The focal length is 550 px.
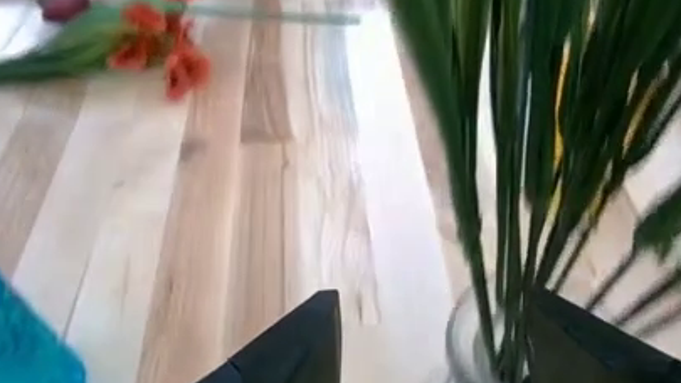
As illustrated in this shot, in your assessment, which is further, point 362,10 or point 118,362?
point 362,10

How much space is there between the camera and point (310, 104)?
17.51 inches

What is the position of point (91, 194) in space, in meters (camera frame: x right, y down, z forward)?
(-0.171, 0.002, 0.392)

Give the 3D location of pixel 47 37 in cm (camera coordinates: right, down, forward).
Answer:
(-27.5, -14.4, 54.7)

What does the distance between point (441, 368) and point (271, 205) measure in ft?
0.520

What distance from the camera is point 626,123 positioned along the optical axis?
0.112 metres

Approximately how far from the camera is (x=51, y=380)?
0.261 meters

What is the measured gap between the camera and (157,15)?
0.481 meters

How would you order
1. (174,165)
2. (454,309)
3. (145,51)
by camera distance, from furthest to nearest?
(145,51) → (174,165) → (454,309)

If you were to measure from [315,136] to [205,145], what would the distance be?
81mm

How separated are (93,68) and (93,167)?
0.406 ft

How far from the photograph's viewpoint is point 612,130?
11.3 cm

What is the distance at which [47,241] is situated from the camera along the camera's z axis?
0.364 m

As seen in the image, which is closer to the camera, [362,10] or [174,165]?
[174,165]

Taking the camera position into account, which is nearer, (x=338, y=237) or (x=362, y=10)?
(x=338, y=237)

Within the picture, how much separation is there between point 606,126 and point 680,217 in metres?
0.027

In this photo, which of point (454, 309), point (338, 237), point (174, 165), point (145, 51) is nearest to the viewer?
point (454, 309)

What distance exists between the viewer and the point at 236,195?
38.1 centimetres

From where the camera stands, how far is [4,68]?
0.486 meters

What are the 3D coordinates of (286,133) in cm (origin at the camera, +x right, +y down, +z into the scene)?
(-4.0, -4.3, 42.3)

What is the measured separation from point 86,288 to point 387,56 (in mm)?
301

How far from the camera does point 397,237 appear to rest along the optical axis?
0.343m

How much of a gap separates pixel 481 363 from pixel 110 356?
22.6cm
